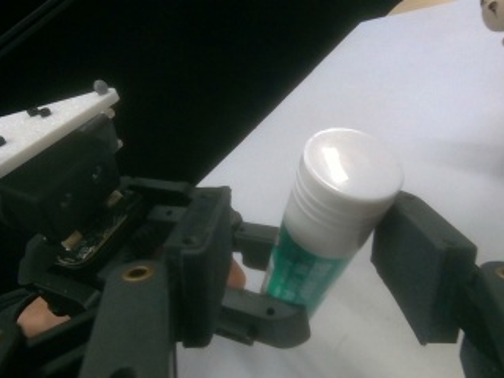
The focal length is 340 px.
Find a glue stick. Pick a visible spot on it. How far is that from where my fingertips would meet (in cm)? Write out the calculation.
Where the fingertips would meet: pixel (299, 209), depth ≈ 11.2 cm
Glue stick: pixel (347, 185), depth ≈ 7.9 cm
Ahead = object depth − fingertip depth = 7.9 − 11.2 = -3.3 cm
Right of the fingertips ≈ 0.9 cm
Down from the fingertips ≈ -0.7 cm
Total distance = √(ahead² + right² + down²) = √((-3.3)² + 0.9² + (-0.7)²) = 3.5 cm
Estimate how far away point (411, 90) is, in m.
0.334
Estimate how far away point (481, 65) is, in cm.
30.0
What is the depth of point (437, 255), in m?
0.070
